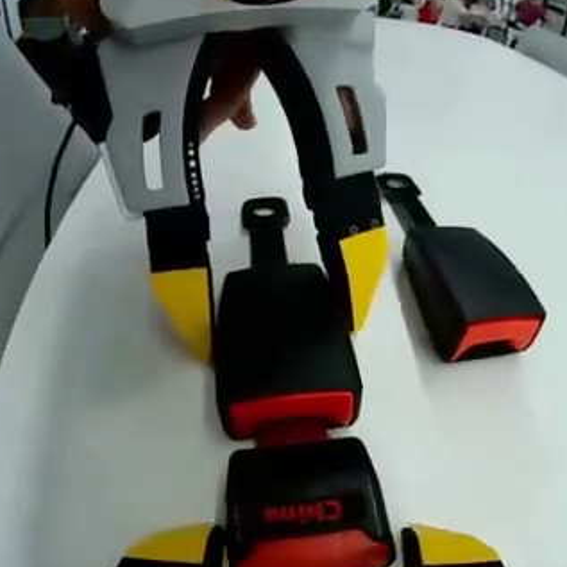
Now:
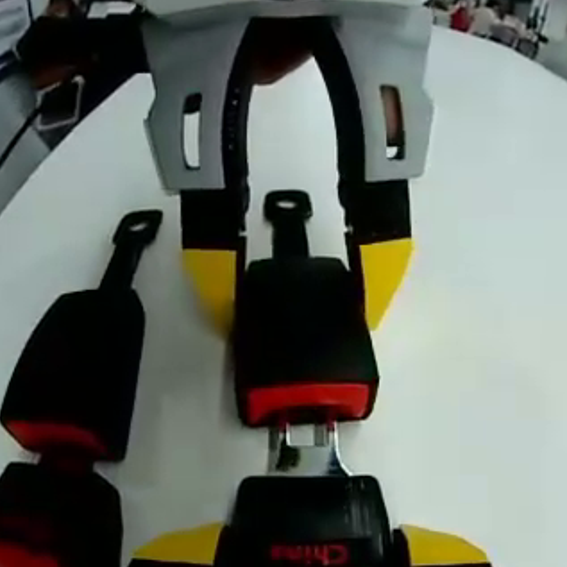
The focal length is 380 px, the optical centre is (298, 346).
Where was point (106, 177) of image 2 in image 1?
hidden
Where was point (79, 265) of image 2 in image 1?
hidden
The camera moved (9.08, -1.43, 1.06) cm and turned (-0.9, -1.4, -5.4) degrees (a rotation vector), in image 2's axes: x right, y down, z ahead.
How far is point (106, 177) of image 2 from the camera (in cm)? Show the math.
In image 1: hidden, so can't triangulate
Depth by eye: about 25.6 cm
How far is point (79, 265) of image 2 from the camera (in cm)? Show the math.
In image 1: hidden, so can't triangulate
Depth by eye: about 20.0 cm
